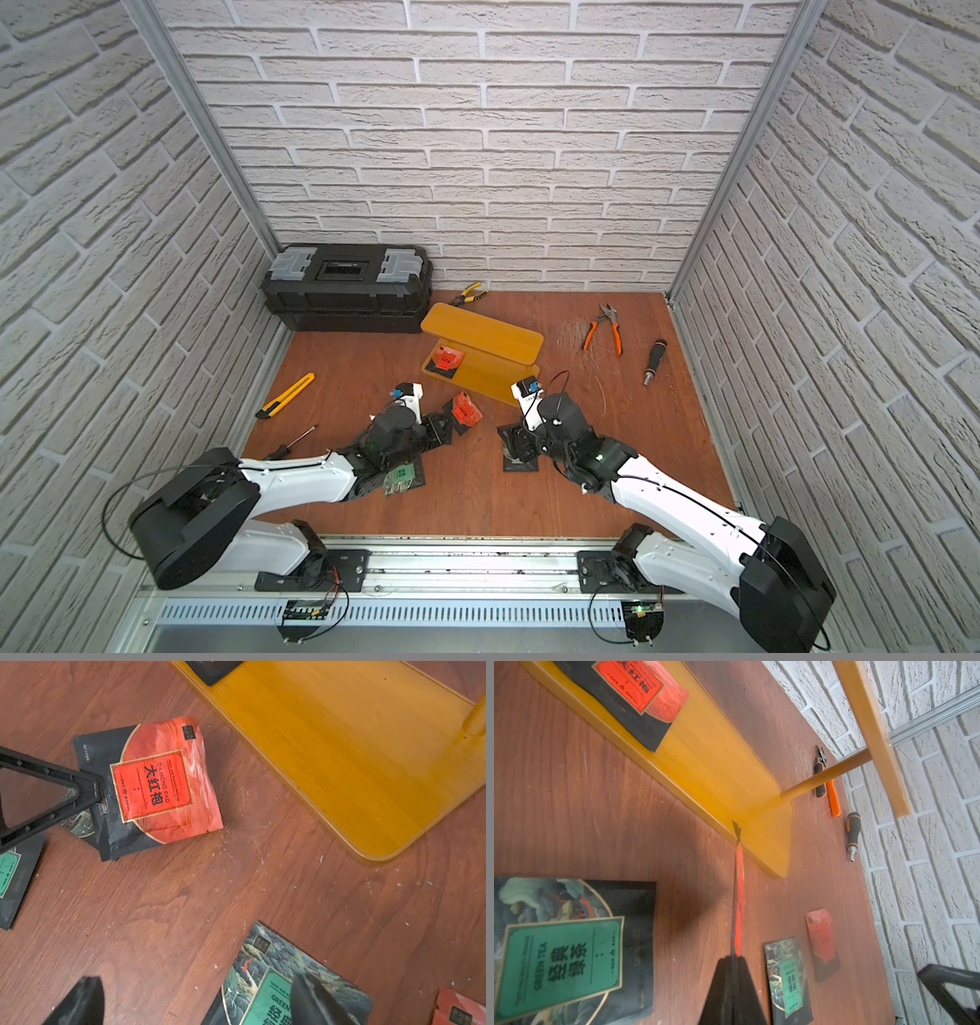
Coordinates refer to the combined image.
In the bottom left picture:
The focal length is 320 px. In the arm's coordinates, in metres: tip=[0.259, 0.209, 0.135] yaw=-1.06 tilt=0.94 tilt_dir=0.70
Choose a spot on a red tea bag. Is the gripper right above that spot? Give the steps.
Red tea bag: pixel (162, 784)
Going straight down, the gripper lands at: (248, 988)
Error right in the image ~ -0.051 m
Error up in the image ~ 0.124 m
Image right, in the arm's axes = (cos(yaw), sin(yaw)) = (cos(-1.06), sin(-1.06)) = (0.489, -0.872)
Image up, in the arm's axes = (-sin(yaw), cos(yaw)) = (0.872, 0.489)
Move = error right * image right + error up * image up = -0.051 * (0.489, -0.872) + 0.124 * (0.872, 0.489) = (0.083, 0.105) m
Target = tip + move = (0.259, 0.209) + (0.083, 0.105) = (0.342, 0.314) m
Distance to move = sqrt(0.083**2 + 0.105**2) = 0.134 m
Lined up (within 0.02 m)? 0.134 >= 0.02, so no
